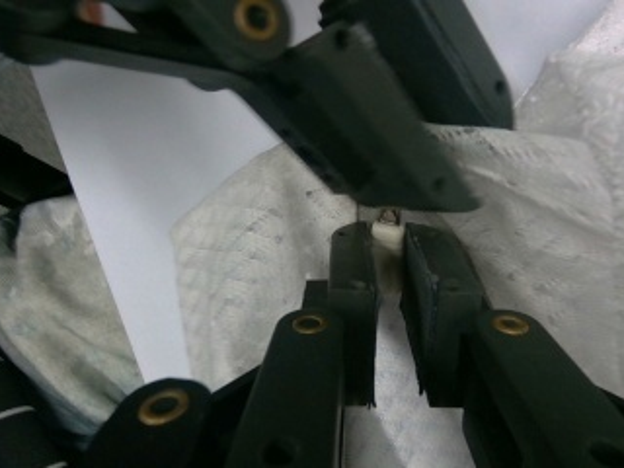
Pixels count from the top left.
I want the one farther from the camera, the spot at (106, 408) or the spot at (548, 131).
The spot at (106, 408).
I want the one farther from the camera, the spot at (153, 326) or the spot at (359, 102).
The spot at (153, 326).
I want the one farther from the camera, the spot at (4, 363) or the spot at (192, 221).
The spot at (4, 363).
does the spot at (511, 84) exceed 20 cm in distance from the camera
No.
